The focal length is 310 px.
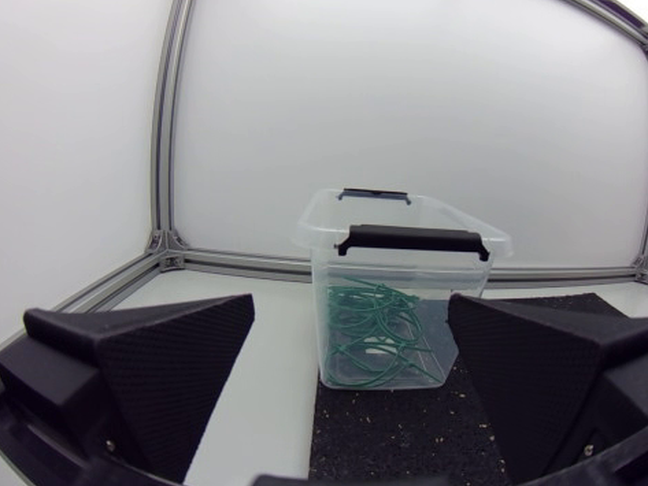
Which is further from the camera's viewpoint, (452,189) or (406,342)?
(452,189)

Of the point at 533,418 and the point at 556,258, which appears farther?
the point at 556,258

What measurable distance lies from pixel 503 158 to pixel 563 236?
0.890 ft

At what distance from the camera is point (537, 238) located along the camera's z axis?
609 mm

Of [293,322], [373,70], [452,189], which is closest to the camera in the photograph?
[293,322]

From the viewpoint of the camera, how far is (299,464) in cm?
21.5

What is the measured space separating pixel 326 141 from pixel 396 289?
0.413m

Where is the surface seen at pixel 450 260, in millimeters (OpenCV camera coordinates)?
(101, 15, 236)

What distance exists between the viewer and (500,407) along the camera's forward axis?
0.218ft

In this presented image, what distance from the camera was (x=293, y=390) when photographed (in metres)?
0.314

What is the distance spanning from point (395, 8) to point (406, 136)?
0.284m

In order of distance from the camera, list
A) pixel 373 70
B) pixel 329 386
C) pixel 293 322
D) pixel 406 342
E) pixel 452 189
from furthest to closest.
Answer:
pixel 452 189 → pixel 373 70 → pixel 293 322 → pixel 329 386 → pixel 406 342

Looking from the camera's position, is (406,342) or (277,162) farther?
(277,162)

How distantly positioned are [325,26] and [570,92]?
1.972 ft

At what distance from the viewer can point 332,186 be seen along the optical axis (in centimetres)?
60.9

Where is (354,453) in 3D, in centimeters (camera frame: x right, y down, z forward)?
(2.1, 18.0, 21.9)

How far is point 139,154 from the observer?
1.722 ft

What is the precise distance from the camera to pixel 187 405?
6.8cm

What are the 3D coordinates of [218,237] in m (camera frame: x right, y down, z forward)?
(-0.230, -0.009, 0.652)

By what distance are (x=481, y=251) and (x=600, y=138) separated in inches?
27.85

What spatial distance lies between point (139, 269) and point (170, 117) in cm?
31.2

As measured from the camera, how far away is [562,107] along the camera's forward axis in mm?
519

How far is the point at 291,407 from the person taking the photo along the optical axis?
0.287 metres
